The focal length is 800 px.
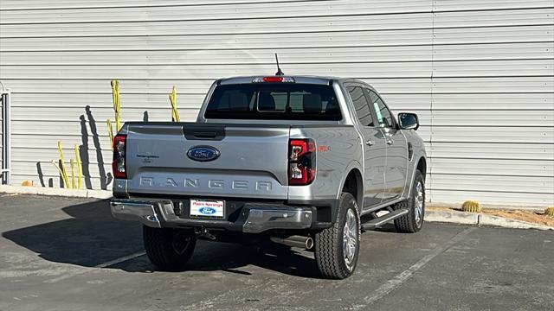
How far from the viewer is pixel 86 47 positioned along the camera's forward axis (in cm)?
1519

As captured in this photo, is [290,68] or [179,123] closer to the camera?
[179,123]

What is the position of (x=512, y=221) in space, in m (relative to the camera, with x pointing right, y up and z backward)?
(3.30, -0.93, -11.27)

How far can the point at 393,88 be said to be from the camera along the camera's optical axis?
13375mm

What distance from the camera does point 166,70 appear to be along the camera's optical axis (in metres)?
14.7

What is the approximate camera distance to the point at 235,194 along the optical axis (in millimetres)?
6875

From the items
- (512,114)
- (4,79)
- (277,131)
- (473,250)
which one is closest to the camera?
(277,131)

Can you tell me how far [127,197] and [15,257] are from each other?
2.23 metres

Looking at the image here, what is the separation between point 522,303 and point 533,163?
252 inches

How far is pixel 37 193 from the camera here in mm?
14414

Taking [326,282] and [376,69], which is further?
[376,69]

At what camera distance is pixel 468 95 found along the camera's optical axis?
1293 cm

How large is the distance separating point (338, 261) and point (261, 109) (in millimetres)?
2098

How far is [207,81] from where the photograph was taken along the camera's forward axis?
1444 centimetres

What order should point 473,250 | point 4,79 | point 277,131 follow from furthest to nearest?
point 4,79 → point 473,250 → point 277,131

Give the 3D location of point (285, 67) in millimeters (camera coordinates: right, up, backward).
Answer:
(144, 1536, -14023)

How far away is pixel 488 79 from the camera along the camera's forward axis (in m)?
12.8

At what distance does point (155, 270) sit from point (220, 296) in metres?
1.35

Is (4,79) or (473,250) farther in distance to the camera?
(4,79)

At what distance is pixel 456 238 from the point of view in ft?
33.7

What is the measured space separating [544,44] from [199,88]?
5.93m

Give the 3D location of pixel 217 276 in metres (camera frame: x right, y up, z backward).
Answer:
(-0.57, -1.16, -7.74)

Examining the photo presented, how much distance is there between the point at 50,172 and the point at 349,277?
957cm
